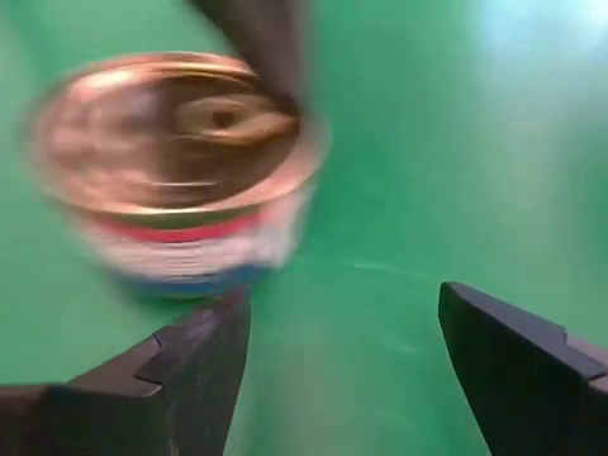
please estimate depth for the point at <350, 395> 11.9 centimeters
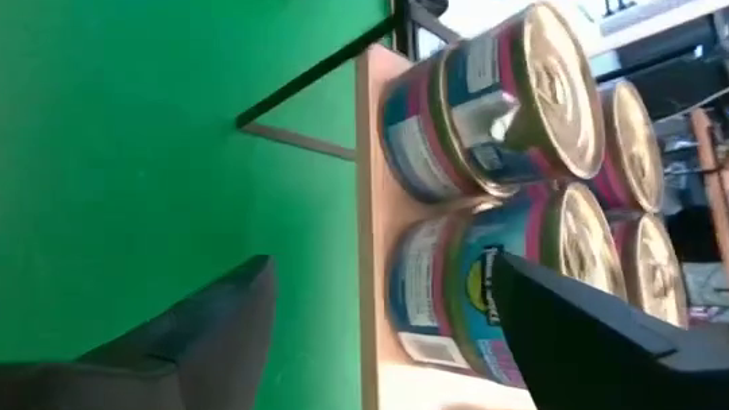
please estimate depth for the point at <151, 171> 28.7 centimeters
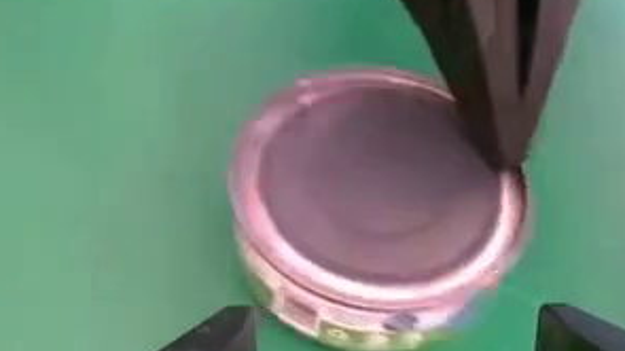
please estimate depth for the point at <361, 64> 26.8 centimeters
